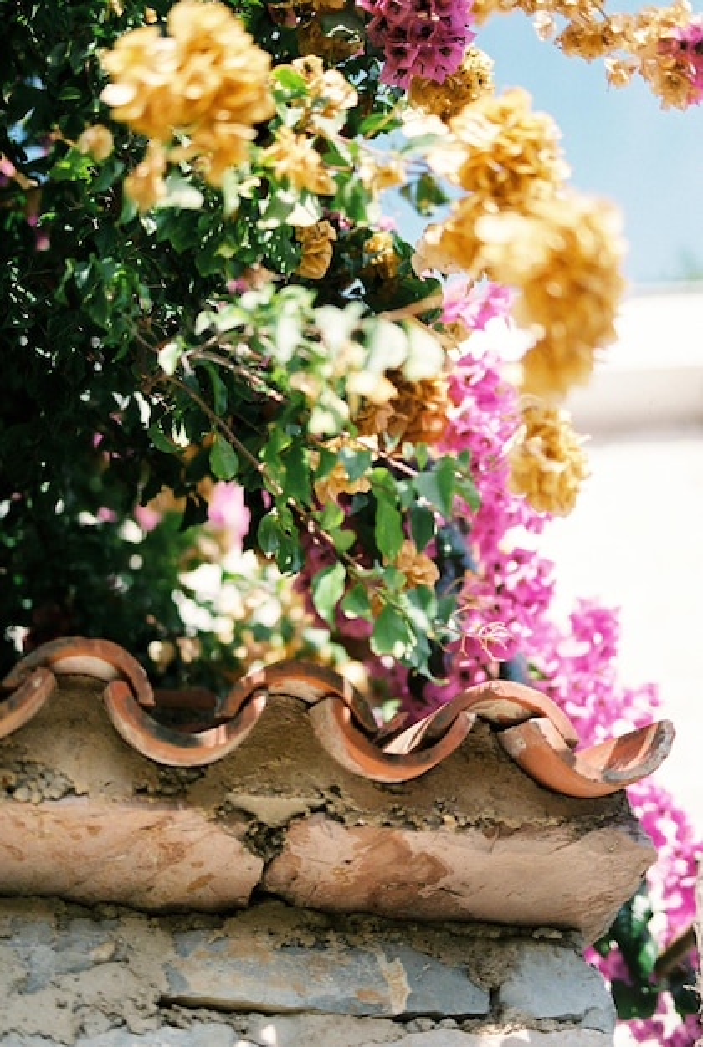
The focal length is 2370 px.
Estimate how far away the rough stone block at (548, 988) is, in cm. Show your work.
Edge pixels: (496, 995), (610, 995)
Real size ≈ 11.4 cm
Apparent size = 610 - 496 = 114 px
Depth = focal length · real size / apparent size = 2370 · 11.4 / 114 = 237.0 cm
